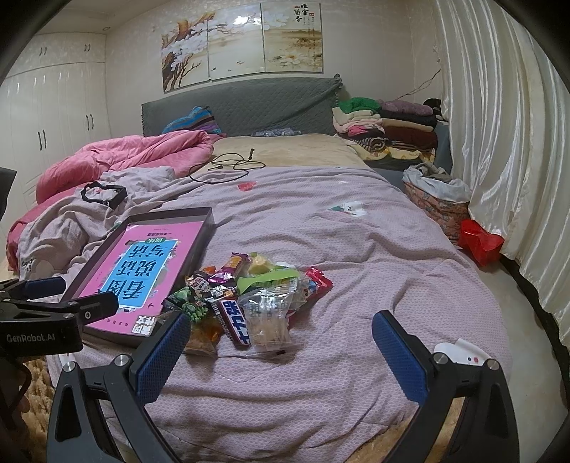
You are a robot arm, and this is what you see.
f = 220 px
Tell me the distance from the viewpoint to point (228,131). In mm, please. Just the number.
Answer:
1916
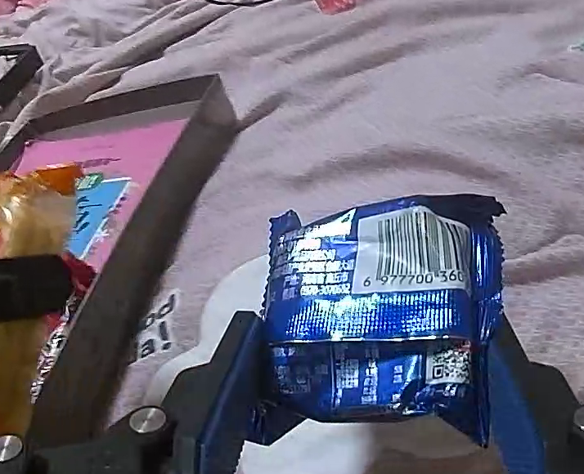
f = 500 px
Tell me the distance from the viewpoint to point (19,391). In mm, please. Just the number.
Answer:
142
